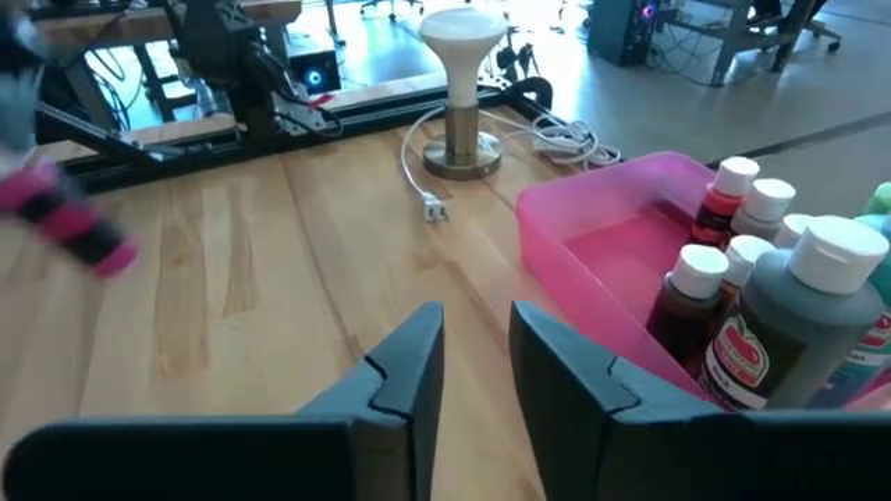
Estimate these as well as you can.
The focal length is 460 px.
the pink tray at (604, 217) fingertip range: 37.2 centimeters
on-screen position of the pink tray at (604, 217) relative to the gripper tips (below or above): Above
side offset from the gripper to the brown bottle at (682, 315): Right 13.8 centimeters
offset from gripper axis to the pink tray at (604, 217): Right 14.8 centimeters; down 7.5 centimeters
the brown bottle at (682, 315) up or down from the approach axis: Down
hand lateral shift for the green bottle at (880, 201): Right 23.6 centimeters
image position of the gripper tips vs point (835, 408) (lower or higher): Higher
